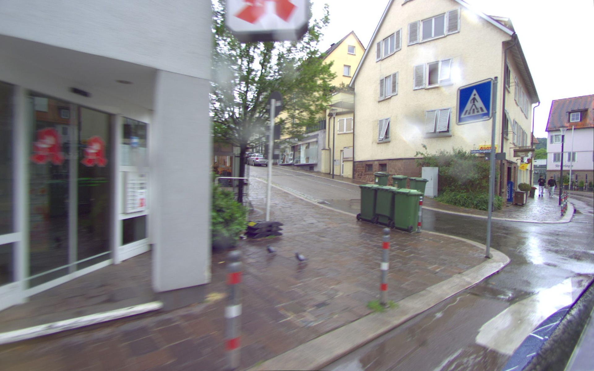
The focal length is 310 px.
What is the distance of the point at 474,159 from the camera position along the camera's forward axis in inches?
605

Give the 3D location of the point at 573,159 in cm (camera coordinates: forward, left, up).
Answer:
(4184, -3822, 293)

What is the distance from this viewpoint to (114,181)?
4370 mm

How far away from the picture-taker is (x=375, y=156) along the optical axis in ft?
68.6

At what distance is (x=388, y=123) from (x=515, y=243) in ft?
43.6

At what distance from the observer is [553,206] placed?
1753cm

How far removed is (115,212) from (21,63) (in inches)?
82.4

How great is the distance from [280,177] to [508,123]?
45.3ft

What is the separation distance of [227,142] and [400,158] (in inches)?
513

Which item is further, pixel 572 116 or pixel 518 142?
pixel 572 116

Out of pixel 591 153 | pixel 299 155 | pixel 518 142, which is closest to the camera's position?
pixel 518 142

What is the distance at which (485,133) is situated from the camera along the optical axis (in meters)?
15.6

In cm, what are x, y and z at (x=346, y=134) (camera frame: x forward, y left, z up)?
(2657, -462, 393)

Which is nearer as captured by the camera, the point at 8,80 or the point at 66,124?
the point at 8,80

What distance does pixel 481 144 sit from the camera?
1555 centimetres

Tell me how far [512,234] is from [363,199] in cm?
395

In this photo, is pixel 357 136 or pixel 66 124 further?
pixel 357 136

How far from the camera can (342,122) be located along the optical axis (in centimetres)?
2678

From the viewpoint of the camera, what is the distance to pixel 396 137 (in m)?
19.0

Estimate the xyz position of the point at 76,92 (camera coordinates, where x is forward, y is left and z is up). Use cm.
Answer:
(366, 258, 103)

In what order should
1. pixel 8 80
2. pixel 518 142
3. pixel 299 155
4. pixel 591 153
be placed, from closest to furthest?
1. pixel 8 80
2. pixel 518 142
3. pixel 299 155
4. pixel 591 153

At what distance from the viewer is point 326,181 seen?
20.0 metres

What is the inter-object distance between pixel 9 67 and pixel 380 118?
1972cm
